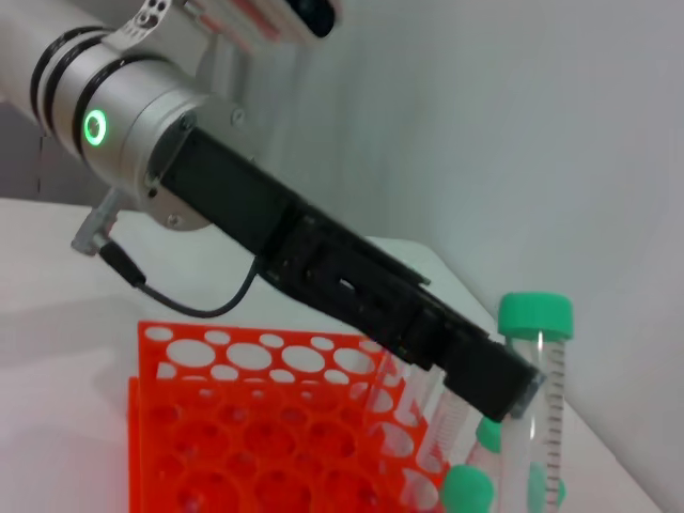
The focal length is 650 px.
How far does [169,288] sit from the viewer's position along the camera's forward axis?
0.535 m

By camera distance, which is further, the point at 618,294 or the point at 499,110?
the point at 499,110

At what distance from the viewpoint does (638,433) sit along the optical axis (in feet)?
1.684

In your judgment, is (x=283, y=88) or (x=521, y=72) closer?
(x=521, y=72)

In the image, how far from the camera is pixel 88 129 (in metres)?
0.270

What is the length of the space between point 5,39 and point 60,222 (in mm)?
304

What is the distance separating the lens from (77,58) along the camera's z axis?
277 mm

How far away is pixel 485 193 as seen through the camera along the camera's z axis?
68.9 cm

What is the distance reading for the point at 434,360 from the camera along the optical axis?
241 millimetres

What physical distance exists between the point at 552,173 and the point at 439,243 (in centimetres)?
18.5

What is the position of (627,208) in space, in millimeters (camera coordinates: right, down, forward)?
(226, -40, 529)

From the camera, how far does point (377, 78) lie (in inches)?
35.47

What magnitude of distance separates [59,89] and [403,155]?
0.593 m

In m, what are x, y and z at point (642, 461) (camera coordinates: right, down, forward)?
(0.229, 0.158, 0.509)

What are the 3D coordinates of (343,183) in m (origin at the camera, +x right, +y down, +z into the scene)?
(-0.009, -0.114, 0.985)

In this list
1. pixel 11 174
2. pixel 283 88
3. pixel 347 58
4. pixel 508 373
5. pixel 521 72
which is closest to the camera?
pixel 508 373

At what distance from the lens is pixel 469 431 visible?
0.492 m

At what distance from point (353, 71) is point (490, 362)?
0.800m

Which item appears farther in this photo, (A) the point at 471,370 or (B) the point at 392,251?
(B) the point at 392,251

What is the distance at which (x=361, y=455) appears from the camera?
37.9 centimetres

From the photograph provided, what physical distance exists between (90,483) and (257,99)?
1.103 meters

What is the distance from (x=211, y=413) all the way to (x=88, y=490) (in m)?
0.073

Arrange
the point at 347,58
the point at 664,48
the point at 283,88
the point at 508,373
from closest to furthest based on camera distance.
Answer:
the point at 508,373 < the point at 664,48 < the point at 347,58 < the point at 283,88
